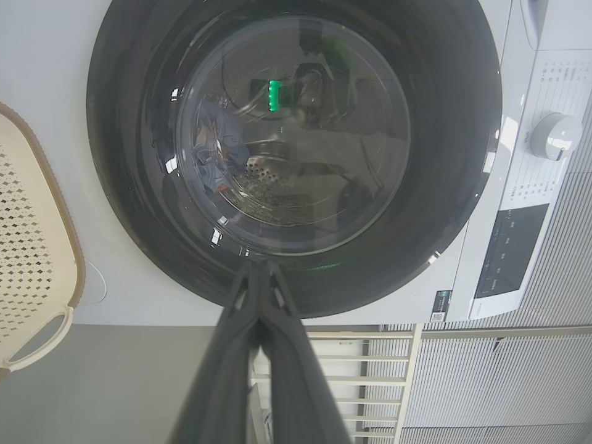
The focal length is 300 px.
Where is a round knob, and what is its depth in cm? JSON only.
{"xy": [556, 136], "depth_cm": 35.1}
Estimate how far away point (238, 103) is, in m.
0.373
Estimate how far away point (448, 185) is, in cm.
34.0
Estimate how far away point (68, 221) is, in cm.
41.9
